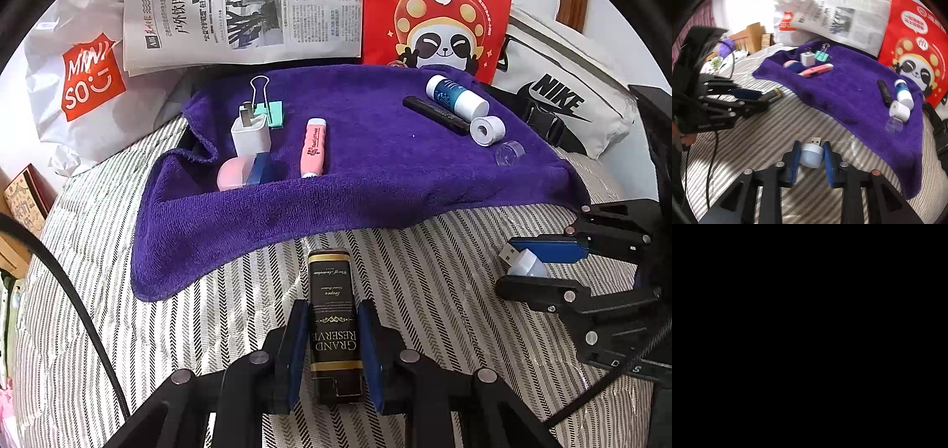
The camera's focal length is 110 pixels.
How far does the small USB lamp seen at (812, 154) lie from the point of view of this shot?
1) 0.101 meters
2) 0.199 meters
1) 0.101 meters
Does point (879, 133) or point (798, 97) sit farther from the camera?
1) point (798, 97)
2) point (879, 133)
1) point (798, 97)
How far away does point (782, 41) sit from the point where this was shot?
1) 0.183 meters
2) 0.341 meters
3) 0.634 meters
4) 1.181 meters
2) 0.341 meters
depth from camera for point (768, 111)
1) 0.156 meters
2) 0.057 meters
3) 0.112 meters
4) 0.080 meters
1) 0.156 meters
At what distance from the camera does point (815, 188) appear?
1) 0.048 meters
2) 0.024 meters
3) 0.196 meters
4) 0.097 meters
4) 0.097 meters
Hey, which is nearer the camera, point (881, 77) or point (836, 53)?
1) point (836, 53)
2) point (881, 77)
2) point (881, 77)
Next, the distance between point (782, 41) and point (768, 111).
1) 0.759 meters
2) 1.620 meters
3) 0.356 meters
3) 0.356 meters
